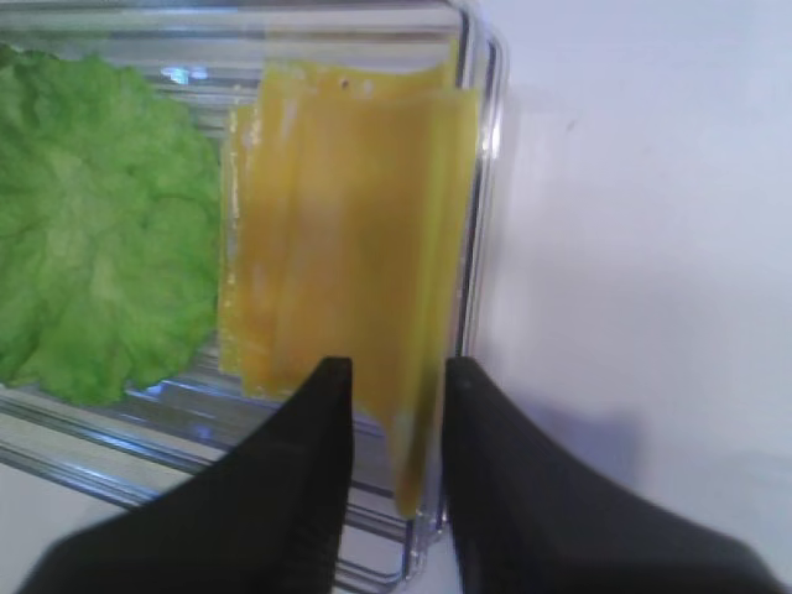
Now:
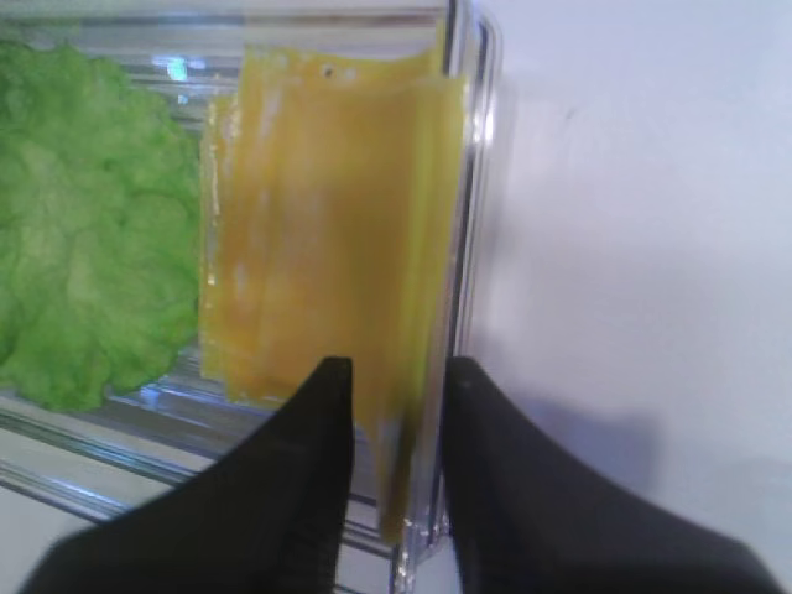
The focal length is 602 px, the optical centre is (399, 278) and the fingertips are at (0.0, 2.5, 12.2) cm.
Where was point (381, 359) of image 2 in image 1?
[395, 356]
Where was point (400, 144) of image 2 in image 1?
[415, 151]
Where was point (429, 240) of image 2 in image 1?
[442, 241]
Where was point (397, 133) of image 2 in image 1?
[412, 141]
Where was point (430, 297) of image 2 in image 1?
[443, 294]
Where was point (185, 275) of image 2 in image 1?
[204, 275]
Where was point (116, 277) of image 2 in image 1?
[138, 277]
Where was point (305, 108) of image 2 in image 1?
[322, 118]
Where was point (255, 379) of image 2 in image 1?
[272, 374]
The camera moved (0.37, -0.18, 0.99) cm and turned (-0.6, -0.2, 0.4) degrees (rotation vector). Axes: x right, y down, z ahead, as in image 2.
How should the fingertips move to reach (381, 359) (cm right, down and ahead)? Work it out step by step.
Same point in image 1: (395, 356)
Lens distortion: small
Corrected for the turn = (395, 356) rotated by (0.6, 0.2, -0.4) degrees = (398, 350)
Disparity in x = 398 - 381 = 17 px
Pixels from centre = 398 - 399 = -1 px
Depth = (focal length · move right - pixels from centre · move ahead) / disparity = (602 · 0.37 - (-1) · 0.99) / 17 = (222.74 - (-0.99)) / 17 = 223.73 / 17 = 13.2 cm
Right of the camera = (x - centre x) · depth / focal length = (381 - 399) · 13.2 / 602 = -0.4 cm
Down from the camera = (y - centre y) · depth / focal length = (359 - 278) · 13.2 / 602 = 1.8 cm
From the fingertips = (right, down, depth) - fingertips = (-0.4, 1.8, 13.2) - (0.0, 2.5, 12.2) = (-0.4, -0.7, 1.0) cm
Would the fingertips close on that exact spot? maybe
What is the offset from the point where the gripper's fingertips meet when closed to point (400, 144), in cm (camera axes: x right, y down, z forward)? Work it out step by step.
Same point in image 1: (415, 151)
Lens distortion: small
Corrected for the turn = (415, 151) rotated by (0.6, 0.2, -0.4) degrees = (416, 144)
Disparity in x = 416 - 400 = 16 px
Pixels from centre = 416 - 399 = 17 px
Depth = (focal length · move right - pixels from centre · move ahead) / disparity = (602 · 0.37 - 17 · 0.99) / 16 = (222.74 - 16.83) / 16 = 205.91 / 16 = 12.9 cm
Right of the camera = (x - centre x) · depth / focal length = (400 - 399) · 12.9 / 602 = 0.0 cm
Down from the camera = (y - centre y) · depth / focal length = (144 - 278) · 12.9 / 602 = -2.9 cm
From the fingertips = (right, down, depth) - fingertips = (0.0, -2.9, 12.9) - (0.0, 2.5, 12.2) = (0.0, -5.4, 0.7) cm
Would the fingertips close on that exact spot? no
